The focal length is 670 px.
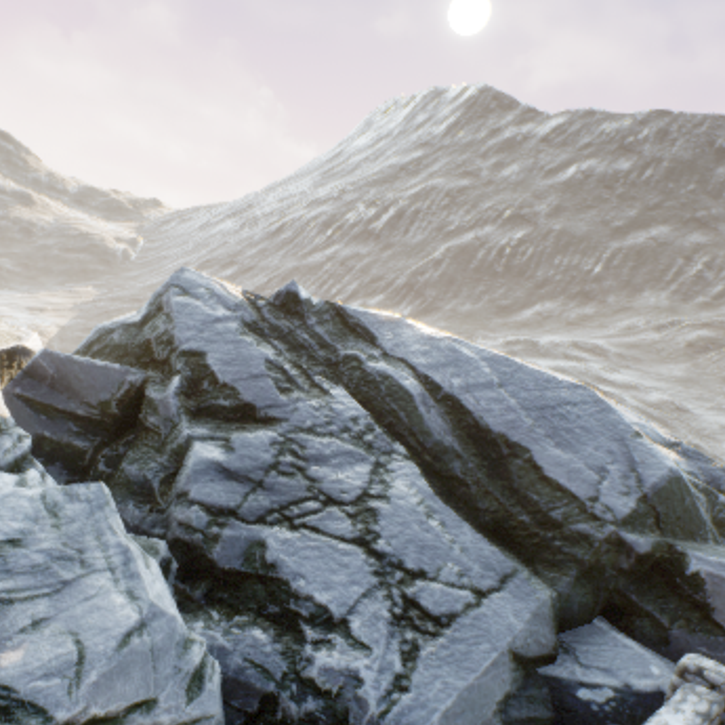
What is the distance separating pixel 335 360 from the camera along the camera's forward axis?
1523cm

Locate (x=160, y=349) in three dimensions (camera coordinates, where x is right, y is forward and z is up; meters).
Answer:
(-4.59, 14.68, 0.27)

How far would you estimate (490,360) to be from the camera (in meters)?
15.9

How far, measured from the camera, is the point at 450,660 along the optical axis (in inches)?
366

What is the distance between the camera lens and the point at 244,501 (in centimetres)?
1090

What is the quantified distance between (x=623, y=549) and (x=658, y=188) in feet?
276

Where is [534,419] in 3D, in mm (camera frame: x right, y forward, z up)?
(3413, 14626, -1231)

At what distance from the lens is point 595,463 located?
14032 mm

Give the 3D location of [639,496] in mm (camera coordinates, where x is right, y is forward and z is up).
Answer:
(5073, 13599, -2596)

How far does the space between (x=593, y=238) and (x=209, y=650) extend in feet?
265

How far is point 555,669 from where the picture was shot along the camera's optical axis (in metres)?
11.4

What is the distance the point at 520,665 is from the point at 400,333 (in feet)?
25.1

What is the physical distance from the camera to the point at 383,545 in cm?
1068

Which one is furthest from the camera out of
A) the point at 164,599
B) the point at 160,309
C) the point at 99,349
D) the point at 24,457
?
the point at 99,349

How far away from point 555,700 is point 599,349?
5132cm

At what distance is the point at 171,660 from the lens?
7.46 metres

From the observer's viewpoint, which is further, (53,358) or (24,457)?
(53,358)

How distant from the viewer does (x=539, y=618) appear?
35.1ft

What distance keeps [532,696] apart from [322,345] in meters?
8.14

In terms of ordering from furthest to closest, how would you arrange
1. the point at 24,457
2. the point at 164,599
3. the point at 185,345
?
1. the point at 185,345
2. the point at 24,457
3. the point at 164,599

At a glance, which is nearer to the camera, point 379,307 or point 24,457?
point 24,457

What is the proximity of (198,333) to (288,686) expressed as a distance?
7.94 meters

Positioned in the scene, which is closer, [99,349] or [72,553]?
[72,553]
